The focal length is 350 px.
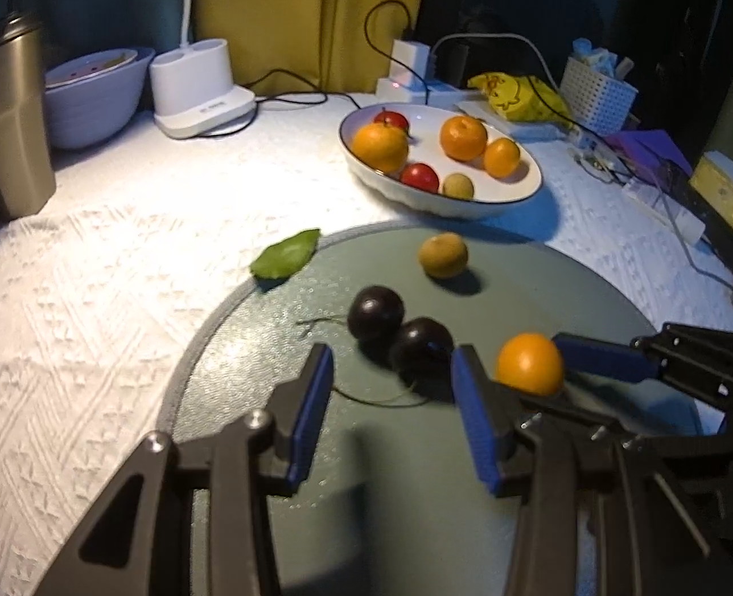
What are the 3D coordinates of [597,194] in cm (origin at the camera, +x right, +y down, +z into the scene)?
(25.6, -11.2, 31.3)

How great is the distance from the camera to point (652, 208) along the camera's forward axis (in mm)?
303

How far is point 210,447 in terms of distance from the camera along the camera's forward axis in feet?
0.250

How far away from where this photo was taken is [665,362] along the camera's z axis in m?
0.117

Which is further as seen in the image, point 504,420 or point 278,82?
point 278,82

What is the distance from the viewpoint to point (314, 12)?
0.289m

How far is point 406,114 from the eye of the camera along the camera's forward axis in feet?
1.034

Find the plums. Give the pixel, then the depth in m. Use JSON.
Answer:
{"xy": [394, 323], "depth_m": 0.155}

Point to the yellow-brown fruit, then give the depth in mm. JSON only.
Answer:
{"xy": [443, 255], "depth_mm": 185}

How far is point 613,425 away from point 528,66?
545mm

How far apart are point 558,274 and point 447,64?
339 mm

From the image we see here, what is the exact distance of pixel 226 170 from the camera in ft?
0.821

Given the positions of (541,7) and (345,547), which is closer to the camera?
(345,547)

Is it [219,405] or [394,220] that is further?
[394,220]

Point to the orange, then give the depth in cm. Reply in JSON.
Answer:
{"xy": [529, 363], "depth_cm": 13.7}

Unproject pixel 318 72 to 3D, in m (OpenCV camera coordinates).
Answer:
(-0.066, -0.281, 0.370)

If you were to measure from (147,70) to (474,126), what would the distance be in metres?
0.335

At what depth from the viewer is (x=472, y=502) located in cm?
12.2

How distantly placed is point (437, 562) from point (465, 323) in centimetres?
12.2

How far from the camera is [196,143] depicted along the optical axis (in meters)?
0.274
